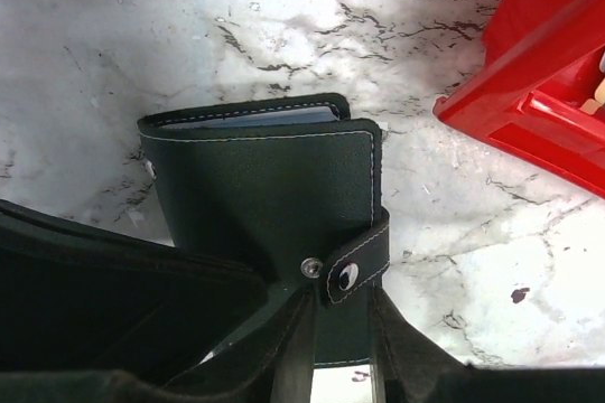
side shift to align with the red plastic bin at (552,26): 44 millimeters right
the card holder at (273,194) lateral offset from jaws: 22 millimeters left
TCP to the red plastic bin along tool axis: 6 millimeters
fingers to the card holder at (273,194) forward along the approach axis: 22 millimeters
